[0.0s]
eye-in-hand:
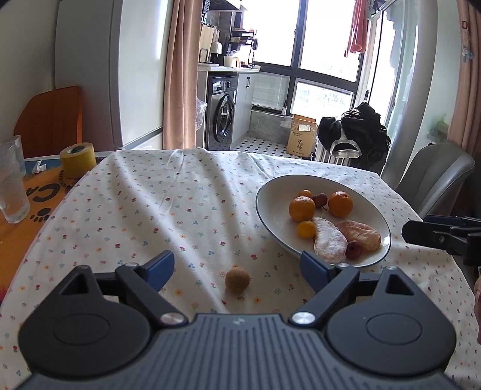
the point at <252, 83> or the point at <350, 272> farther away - The point at <252, 83>.
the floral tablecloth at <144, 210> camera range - 0.293 m.
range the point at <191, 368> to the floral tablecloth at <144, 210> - 0.282 m.
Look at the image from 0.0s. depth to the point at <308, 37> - 2.039 m.
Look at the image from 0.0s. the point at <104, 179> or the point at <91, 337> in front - The point at <91, 337>.
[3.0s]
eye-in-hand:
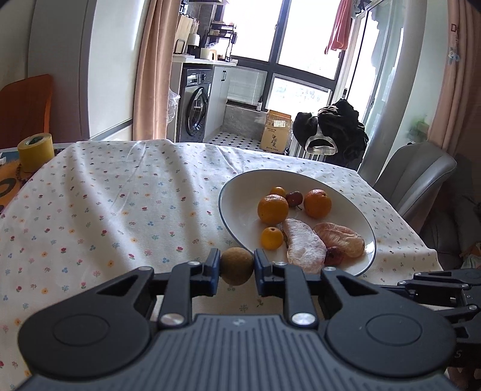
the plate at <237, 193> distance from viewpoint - 0.289 m.
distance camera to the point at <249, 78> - 2.511 m.
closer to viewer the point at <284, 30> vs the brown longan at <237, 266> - The brown longan at <237, 266>.
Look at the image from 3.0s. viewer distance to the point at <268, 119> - 2.346 m.
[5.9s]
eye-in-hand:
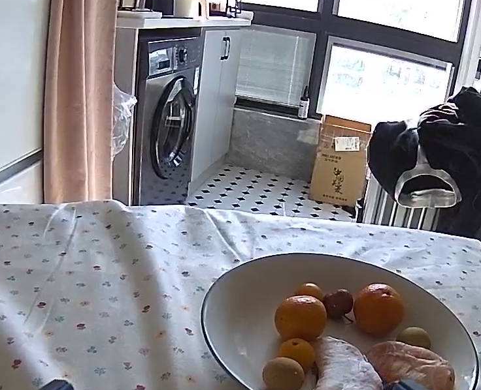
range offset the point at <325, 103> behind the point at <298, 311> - 2.554 m.
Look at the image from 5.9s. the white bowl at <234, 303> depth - 0.362 m.
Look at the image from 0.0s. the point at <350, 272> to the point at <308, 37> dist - 2.874 m.
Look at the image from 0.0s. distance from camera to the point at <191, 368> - 0.039 m.
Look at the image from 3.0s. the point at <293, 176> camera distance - 0.342 m.
